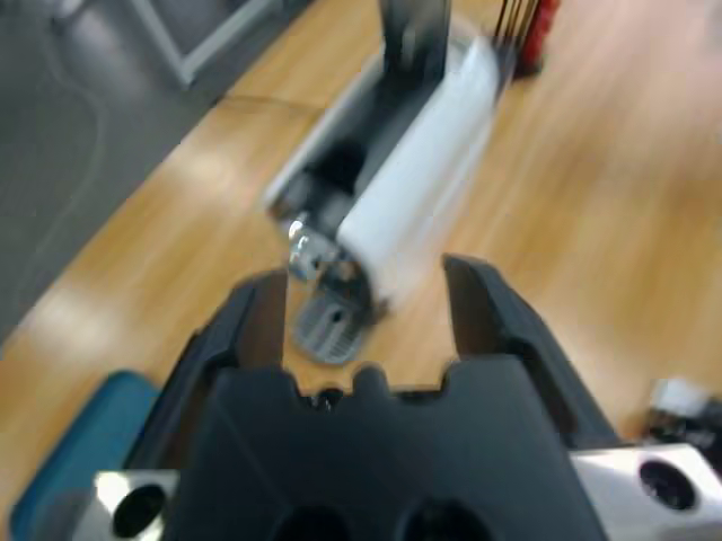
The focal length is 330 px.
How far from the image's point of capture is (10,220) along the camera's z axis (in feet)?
4.675

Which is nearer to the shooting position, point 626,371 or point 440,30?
point 440,30

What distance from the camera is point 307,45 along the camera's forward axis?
0.559 metres

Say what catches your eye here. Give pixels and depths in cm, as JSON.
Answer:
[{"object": "teal tray", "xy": [67, 452], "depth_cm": 37.5}, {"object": "machine", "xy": [417, 168], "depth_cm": 23.7}]

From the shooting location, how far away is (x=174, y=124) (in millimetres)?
1532

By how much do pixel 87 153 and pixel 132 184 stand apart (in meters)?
0.318

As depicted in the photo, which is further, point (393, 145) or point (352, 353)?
point (352, 353)

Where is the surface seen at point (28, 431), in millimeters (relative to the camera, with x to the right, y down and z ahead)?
(-406, 166, 387)

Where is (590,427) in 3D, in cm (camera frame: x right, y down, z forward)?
(4.1, 2.5, 6.1)

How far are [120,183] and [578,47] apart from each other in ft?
5.541

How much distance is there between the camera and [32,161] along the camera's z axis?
1514mm

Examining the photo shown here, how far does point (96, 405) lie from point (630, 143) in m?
0.766

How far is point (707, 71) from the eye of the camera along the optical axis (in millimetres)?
498

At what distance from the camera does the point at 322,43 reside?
560mm

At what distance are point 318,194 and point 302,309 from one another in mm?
187

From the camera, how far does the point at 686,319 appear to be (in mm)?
373

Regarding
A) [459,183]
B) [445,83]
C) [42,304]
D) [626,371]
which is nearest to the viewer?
[445,83]

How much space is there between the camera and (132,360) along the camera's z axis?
0.405 m
